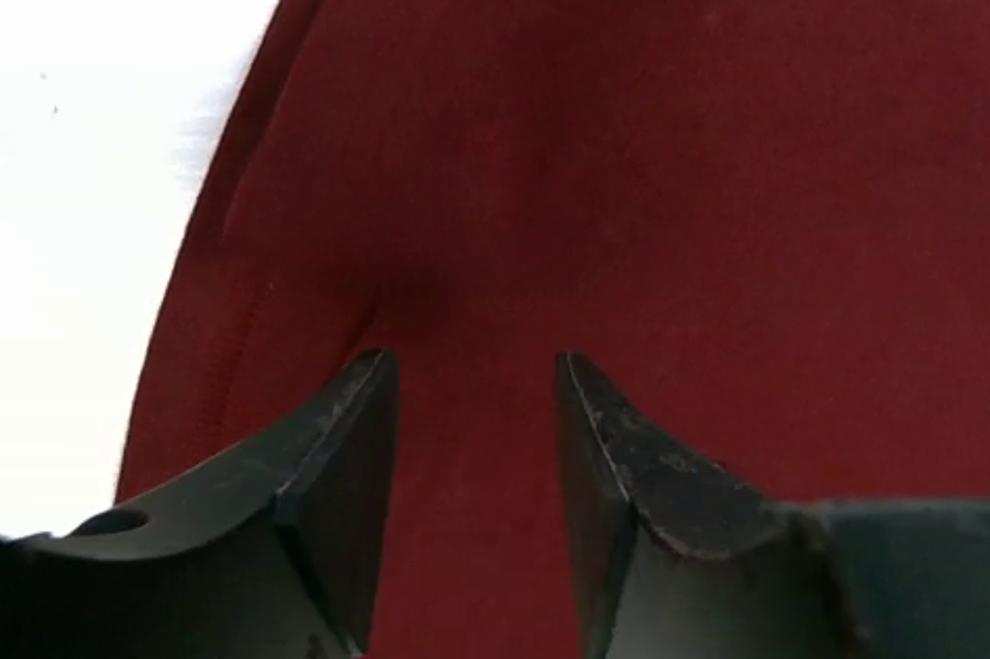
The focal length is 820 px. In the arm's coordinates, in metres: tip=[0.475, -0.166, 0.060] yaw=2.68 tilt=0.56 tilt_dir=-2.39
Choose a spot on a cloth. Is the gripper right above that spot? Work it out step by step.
Cloth: pixel (739, 80)
Where the gripper would land: (450, 305)
Error right in the picture ≈ 0.060 m
Error up in the picture ≈ 0.045 m
Picture right, in the arm's axes = (cos(yaw), sin(yaw)) = (cos(2.68), sin(2.68)) = (-0.895, 0.445)
Picture up, in the arm's axes = (-sin(yaw), cos(yaw)) = (-0.445, -0.895)
Move = error right × picture right + error up × picture up = 0.060 × (-0.895, 0.445) + 0.045 × (-0.445, -0.895) = (-0.074, -0.014) m
Target = tip + move = (0.475, -0.166) + (-0.074, -0.014) = (0.401, -0.180) m
Distance to move = √((-0.074)² + (-0.014)²) = 0.075 m
Lined up (within 0.02 m)? 0.075 ≥ 0.02, so no
